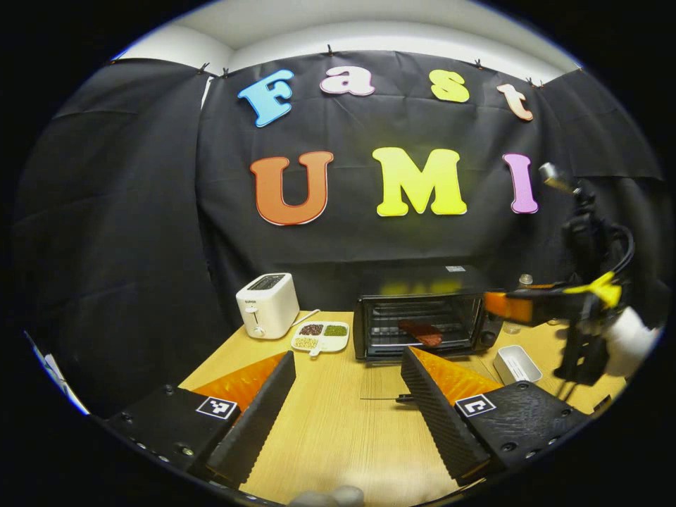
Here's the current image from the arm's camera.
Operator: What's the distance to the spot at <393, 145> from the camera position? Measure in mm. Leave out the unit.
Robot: 697
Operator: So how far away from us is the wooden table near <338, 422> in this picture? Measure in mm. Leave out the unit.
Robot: 276
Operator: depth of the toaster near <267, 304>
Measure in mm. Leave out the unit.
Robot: 527
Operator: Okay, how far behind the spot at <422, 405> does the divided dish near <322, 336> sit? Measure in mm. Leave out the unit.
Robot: 453
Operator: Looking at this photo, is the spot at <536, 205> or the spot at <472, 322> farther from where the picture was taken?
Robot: spot at <536, 205>
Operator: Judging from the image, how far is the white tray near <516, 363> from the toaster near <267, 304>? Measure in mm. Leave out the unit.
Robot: 615
